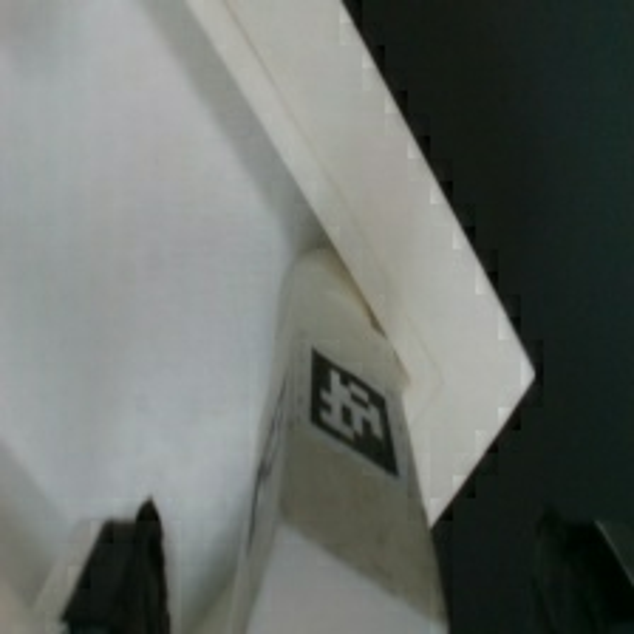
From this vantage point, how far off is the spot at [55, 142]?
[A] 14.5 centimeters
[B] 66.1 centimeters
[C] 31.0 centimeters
[A] 14.5 centimeters
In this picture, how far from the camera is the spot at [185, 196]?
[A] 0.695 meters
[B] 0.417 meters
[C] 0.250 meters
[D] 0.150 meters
[D] 0.150 meters
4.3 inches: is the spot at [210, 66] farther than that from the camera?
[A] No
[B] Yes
[B] Yes
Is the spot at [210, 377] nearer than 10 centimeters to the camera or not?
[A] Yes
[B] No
[B] No
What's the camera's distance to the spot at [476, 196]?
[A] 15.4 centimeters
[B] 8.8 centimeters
[A] 15.4 centimeters
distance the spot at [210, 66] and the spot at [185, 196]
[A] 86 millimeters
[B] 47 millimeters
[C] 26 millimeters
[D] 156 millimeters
[C] 26 millimeters
